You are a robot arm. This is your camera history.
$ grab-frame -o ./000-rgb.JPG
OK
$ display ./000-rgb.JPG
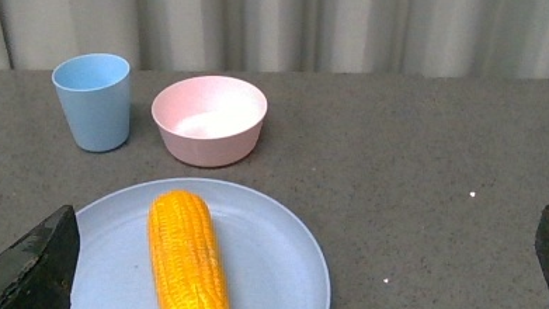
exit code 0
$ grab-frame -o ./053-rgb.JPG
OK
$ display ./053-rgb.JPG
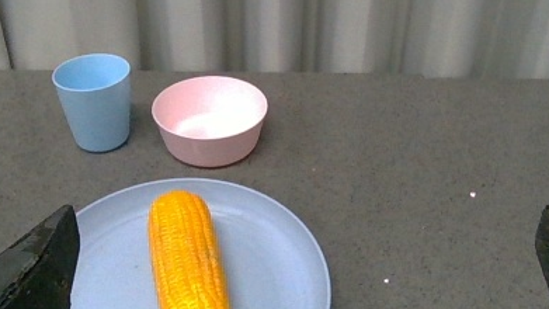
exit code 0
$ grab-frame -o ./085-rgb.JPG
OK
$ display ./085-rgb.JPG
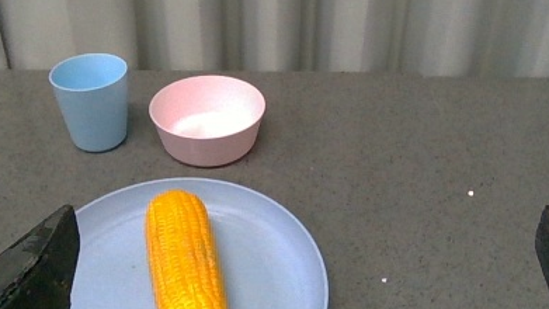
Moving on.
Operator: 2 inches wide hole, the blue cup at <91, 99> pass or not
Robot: No.
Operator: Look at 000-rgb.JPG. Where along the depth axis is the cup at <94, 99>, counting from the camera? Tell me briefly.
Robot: Around 21.3 inches.
